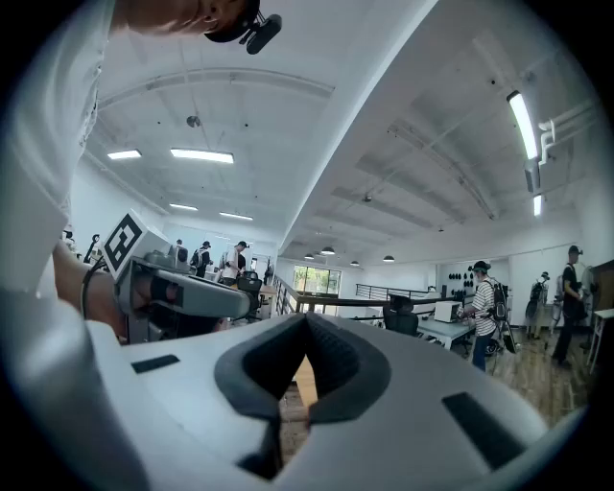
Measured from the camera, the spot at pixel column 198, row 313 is 11 cm away.
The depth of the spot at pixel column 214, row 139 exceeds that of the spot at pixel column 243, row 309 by 223 cm.
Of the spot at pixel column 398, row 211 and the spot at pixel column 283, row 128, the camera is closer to the spot at pixel column 283, row 128.
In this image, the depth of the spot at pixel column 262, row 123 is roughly 207 cm.
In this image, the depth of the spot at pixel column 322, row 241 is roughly 646 cm.
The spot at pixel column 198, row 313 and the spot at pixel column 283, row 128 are 299 cm apart.
